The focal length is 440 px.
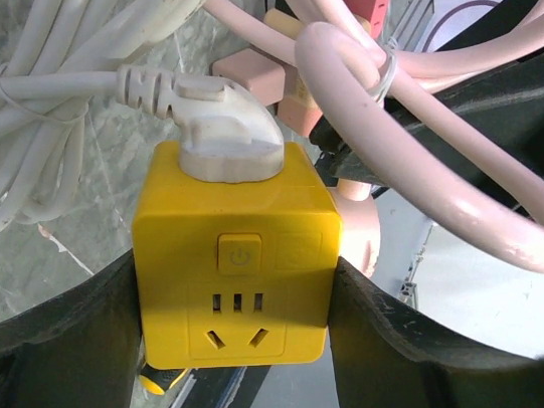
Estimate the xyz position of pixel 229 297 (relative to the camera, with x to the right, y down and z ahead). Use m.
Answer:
(-0.013, 0.028, 0.128)

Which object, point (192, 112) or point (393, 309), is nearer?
point (393, 309)

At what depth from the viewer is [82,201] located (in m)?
0.24

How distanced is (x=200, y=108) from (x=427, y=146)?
0.07 m

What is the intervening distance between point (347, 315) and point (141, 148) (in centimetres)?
19.4

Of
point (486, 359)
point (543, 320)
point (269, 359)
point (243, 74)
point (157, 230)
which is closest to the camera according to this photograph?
point (486, 359)

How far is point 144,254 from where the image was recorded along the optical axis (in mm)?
119

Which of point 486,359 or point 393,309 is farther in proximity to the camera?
point 393,309

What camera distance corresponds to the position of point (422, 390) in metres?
0.06

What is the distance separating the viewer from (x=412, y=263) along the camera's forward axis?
0.93 metres

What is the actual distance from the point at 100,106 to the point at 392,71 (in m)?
0.17

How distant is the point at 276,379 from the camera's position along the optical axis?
18.73 inches

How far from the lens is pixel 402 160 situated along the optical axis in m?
0.07

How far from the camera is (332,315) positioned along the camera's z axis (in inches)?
5.25

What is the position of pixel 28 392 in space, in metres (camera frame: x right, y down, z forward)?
(-0.039, 0.030, 0.068)

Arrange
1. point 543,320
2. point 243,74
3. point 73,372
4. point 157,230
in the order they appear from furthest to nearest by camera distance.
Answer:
point 543,320 > point 243,74 > point 157,230 > point 73,372

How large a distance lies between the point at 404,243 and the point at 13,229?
2.443 feet

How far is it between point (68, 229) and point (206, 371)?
0.20 meters

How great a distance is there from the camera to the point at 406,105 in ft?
0.42

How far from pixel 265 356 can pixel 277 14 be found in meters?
0.24

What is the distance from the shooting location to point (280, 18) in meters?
0.30

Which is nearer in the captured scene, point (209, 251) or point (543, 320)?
point (209, 251)

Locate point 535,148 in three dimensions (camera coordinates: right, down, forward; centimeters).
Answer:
(9.4, -2.0, 15.8)
